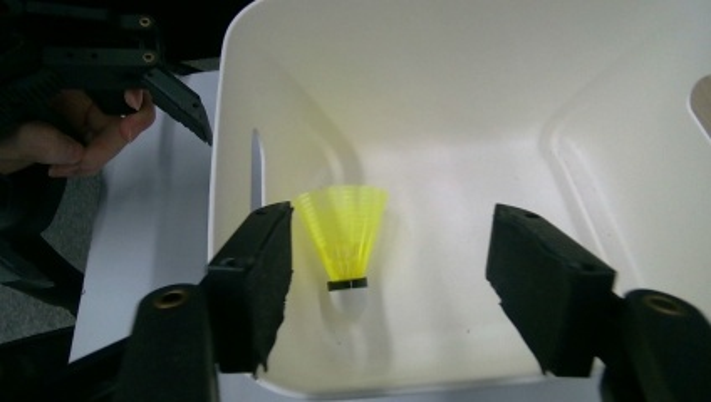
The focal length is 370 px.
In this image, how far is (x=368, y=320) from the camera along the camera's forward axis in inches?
9.69

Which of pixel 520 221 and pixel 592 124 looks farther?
pixel 592 124

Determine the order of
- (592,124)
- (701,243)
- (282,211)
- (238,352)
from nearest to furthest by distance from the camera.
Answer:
(238,352)
(282,211)
(701,243)
(592,124)

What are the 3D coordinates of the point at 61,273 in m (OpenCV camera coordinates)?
(-0.309, 0.077, 0.380)

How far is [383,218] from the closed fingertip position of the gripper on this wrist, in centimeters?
16.7

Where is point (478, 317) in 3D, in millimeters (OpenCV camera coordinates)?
(84, 79, 245)

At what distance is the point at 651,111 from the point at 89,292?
1.330 ft

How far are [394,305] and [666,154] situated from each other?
7.77 inches

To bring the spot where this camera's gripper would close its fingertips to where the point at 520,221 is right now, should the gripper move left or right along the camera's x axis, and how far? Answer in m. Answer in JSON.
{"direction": "right", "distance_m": 0.031}

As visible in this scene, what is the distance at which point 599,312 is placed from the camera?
69mm

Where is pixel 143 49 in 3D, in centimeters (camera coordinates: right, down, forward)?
(-10.8, -7.7, 18.5)

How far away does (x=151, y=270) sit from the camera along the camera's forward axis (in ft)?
0.888

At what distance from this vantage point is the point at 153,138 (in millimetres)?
322

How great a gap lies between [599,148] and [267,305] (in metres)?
0.288

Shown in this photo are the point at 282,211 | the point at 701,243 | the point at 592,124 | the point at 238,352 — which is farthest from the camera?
the point at 592,124

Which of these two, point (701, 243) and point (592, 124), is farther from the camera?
point (592, 124)

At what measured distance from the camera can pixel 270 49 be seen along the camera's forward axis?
0.195m

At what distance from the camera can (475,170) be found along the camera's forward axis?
29.4 centimetres

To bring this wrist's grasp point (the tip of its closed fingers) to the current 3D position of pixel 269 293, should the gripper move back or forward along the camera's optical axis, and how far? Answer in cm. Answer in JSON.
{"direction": "back", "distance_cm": 3.2}

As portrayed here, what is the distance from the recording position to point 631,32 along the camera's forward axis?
222 millimetres

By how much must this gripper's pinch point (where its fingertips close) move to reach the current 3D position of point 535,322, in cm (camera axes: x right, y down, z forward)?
(3.1, 2.0, -3.2)

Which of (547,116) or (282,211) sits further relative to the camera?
(547,116)

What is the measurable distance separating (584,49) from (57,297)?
56.6 centimetres

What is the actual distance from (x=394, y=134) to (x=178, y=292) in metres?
0.238

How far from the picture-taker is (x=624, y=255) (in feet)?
0.839

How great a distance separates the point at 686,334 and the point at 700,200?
0.213m

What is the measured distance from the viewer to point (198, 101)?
0.591 ft
